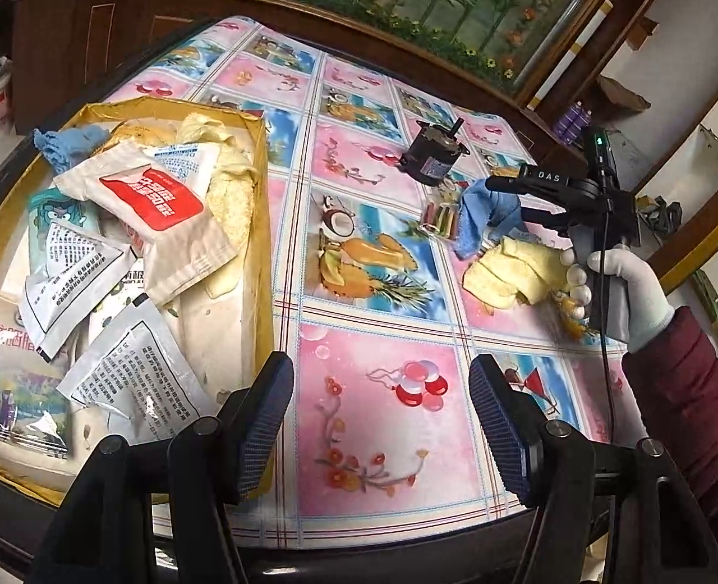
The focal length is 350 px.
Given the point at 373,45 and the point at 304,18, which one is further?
the point at 373,45

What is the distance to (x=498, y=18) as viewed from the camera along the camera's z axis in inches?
42.54

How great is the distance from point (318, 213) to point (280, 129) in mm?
140

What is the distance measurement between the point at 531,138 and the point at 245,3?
1.413 metres

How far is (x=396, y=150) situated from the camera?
0.439 metres

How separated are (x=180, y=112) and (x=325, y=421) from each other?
28.0 centimetres

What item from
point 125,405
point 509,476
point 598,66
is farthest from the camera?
point 598,66

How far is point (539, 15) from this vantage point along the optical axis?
102.8 centimetres

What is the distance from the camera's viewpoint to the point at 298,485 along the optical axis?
0.169 meters

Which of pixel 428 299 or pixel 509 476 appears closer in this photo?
pixel 509 476

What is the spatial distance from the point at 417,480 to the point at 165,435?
0.151 m

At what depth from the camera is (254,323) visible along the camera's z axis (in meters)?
0.205

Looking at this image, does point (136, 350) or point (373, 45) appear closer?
point (136, 350)

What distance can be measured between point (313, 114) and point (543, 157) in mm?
1454

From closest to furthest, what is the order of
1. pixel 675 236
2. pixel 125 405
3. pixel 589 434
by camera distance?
pixel 125 405
pixel 589 434
pixel 675 236

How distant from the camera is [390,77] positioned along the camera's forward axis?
65.7cm

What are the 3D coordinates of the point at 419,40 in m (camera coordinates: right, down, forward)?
(0.236, -1.045, 1.151)

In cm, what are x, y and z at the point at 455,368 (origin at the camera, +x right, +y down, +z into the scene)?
(7.7, 6.1, 26.5)

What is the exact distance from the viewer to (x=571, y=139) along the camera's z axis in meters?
1.358

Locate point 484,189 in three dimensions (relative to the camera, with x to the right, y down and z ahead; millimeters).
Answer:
(154, -126, 396)

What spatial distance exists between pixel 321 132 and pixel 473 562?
17.58 inches

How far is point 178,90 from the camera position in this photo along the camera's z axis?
327 millimetres

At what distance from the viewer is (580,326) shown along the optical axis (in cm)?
38.7
